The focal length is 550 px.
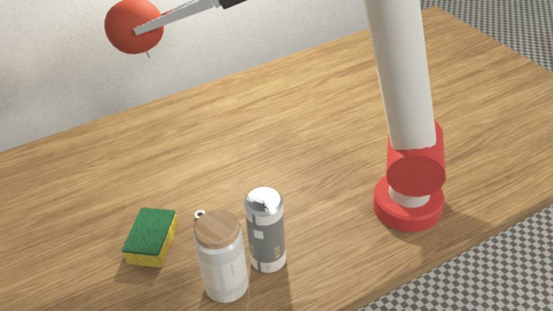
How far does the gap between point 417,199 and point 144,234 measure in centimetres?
42.0

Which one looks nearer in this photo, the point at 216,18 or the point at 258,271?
the point at 258,271

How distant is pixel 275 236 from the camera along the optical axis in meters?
0.752

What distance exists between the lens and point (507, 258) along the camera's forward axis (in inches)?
68.93

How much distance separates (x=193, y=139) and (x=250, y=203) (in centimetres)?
35.0

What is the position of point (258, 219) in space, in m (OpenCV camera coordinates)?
(-0.024, 0.085, 0.724)

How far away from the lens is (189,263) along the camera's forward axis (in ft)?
2.714

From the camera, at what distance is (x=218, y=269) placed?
714 millimetres

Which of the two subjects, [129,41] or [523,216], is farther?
[523,216]

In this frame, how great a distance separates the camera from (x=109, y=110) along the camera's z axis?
4.106 ft

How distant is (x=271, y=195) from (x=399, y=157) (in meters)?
0.189

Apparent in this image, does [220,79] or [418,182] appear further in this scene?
[220,79]

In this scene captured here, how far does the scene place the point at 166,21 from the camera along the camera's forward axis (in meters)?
0.694

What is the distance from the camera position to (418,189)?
796mm

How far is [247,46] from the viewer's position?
1338mm

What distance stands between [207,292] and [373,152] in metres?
0.406

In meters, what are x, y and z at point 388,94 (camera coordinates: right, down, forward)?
(0.148, -0.081, 0.720)
